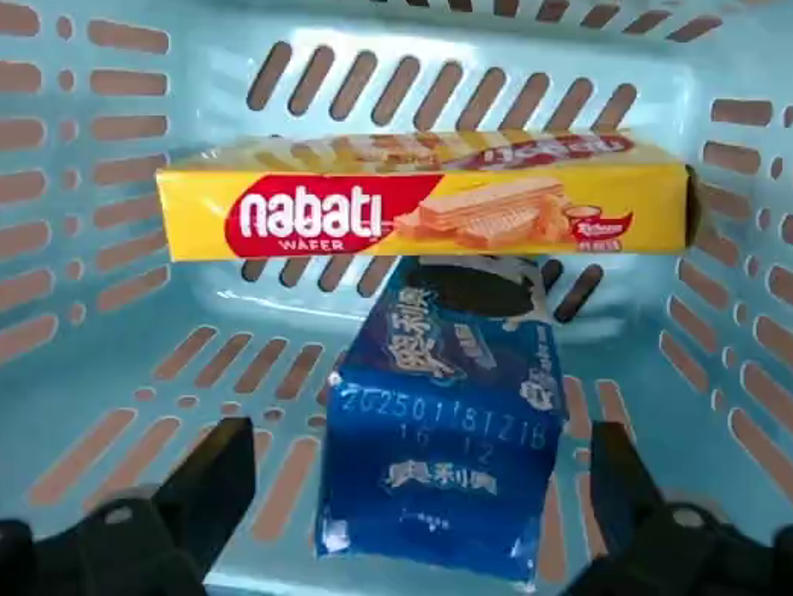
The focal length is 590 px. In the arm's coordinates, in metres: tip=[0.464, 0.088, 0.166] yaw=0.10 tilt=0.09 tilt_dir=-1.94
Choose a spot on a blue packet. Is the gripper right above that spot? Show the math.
Blue packet: pixel (442, 453)
Spot straight below the gripper: (425, 430)
Error right in the picture ~ 0.006 m
Error up in the picture ~ -0.002 m
Picture right, in the arm's axes = (cos(yaw), sin(yaw)) = (cos(0.10), sin(0.10)) = (0.995, 0.100)
Picture up, in the arm's axes = (-sin(yaw), cos(yaw)) = (-0.100, 0.995)
Move = error right * picture right + error up * picture up = 0.006 * (0.995, 0.100) + (-0.002) * (-0.100, 0.995) = (0.006, -0.001) m
Target = tip + move = (0.464, 0.088) + (0.006, -0.001) = (0.470, 0.087) m
Distance to move = sqrt(0.006**2 + (-0.001)**2) = 0.006 m
Lined up (within 0.02 m)? 0.006 < 0.02, so yes
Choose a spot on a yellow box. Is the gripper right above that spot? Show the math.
Yellow box: pixel (424, 213)
Spot straight below the gripper: (425, 430)
Error right in the picture ~ -0.006 m
Error up in the picture ~ 0.048 m
Picture right, in the arm's axes = (cos(yaw), sin(yaw)) = (cos(0.10), sin(0.10)) = (0.995, 0.100)
Picture up, in the arm's axes = (-sin(yaw), cos(yaw)) = (-0.100, 0.995)
Move = error right * picture right + error up * picture up = -0.006 * (0.995, 0.100) + 0.048 * (-0.100, 0.995) = (-0.011, 0.047) m
Target = tip + move = (0.464, 0.088) + (-0.011, 0.047) = (0.453, 0.135) m
Distance to move = sqrt((-0.011)**2 + 0.047**2) = 0.048 m
Lined up (within 0.02 m)? 0.048 >= 0.02, so no
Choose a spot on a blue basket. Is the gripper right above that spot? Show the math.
Blue basket: pixel (789, 245)
Spot straight below the gripper: (425, 430)
Error right in the picture ~ 0.121 m
Error up in the picture ~ 0.038 m
Picture right, in the arm's axes = (cos(yaw), sin(yaw)) = (cos(0.10), sin(0.10)) = (0.995, 0.100)
Picture up, in the arm's axes = (-sin(yaw), cos(yaw)) = (-0.100, 0.995)
Move = error right * picture right + error up * picture up = 0.121 * (0.995, 0.100) + 0.038 * (-0.100, 0.995) = (0.117, 0.050) m
Target = tip + move = (0.464, 0.088) + (0.117, 0.050) = (0.581, 0.138) m
Distance to move = sqrt(0.117**2 + 0.050**2) = 0.127 m
Lined up (within 0.02 m)? 0.127 >= 0.02, so no
